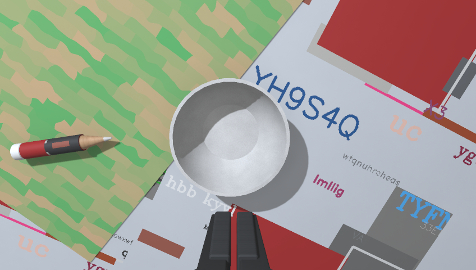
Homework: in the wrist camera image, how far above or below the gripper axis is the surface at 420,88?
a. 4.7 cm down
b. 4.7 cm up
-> b.
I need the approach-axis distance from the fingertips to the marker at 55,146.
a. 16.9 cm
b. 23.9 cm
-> a.
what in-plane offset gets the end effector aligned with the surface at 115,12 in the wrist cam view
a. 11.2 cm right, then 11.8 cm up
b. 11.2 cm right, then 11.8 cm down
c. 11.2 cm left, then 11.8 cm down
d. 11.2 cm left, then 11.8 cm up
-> d.
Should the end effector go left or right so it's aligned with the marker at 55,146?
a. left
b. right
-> a.
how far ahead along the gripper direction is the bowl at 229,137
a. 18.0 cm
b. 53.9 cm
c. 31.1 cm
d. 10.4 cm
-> a.
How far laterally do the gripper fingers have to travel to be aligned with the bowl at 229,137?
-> 0.5 cm left
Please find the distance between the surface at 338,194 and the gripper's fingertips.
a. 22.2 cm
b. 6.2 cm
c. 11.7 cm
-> a.
